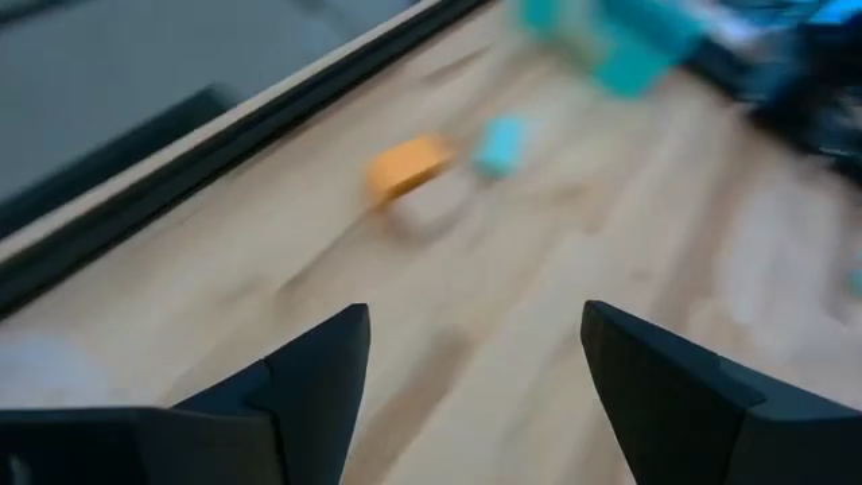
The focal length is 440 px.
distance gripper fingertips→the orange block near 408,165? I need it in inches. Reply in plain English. The distance from the fingertips to the orange block near 408,165 is 9.5 in.
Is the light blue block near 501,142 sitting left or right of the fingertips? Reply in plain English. The lateral correction needed for the light blue block near 501,142 is to the right.
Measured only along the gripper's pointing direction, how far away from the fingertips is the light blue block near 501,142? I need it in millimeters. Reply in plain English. The fingertips would come level with the light blue block near 501,142 after a forward move of 304 mm.
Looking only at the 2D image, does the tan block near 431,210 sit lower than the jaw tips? No.
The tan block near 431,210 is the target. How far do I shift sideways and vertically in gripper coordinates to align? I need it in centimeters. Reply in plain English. The alignment correction needed for the tan block near 431,210 in the tool frame is 1.4 cm left and 3.0 cm down.
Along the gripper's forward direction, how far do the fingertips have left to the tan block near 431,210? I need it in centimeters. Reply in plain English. The axial distance from the jaws to the tan block near 431,210 is 21.6 cm.
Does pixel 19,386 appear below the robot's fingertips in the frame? Yes.
